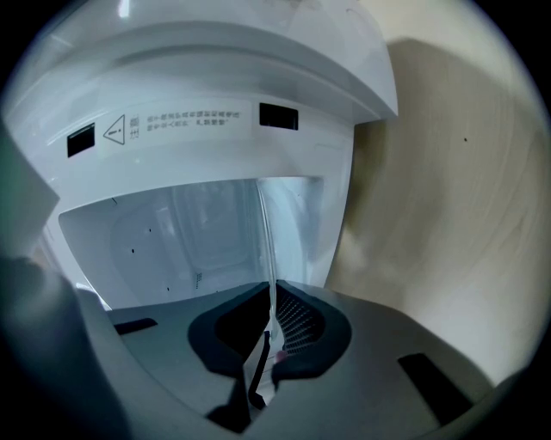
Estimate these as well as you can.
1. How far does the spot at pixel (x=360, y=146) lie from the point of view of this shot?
101 millimetres
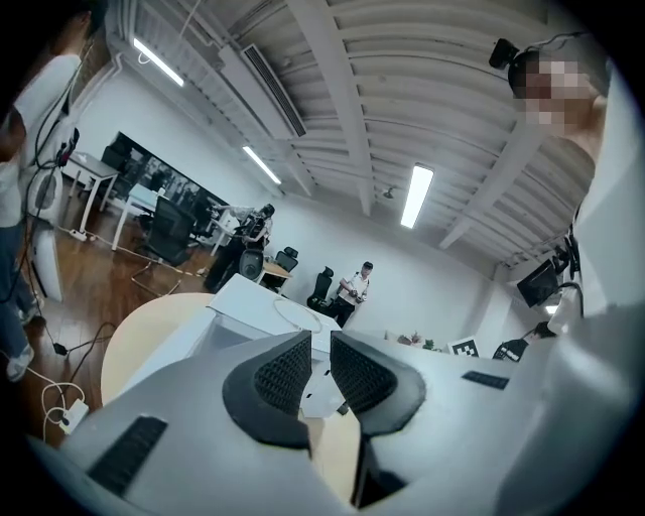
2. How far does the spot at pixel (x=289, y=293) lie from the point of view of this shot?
3513 millimetres
